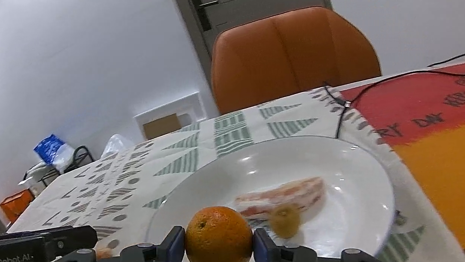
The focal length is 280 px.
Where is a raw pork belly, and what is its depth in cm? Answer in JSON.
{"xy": [283, 196], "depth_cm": 23.8}
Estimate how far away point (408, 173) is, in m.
0.210
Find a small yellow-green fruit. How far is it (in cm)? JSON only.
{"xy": [283, 221], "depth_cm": 21.1}
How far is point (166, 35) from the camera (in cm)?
155.1
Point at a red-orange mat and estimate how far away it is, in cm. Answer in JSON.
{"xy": [455, 151], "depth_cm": 22.9}
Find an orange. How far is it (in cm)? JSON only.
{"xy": [218, 240], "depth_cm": 12.1}
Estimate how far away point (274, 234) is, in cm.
22.9
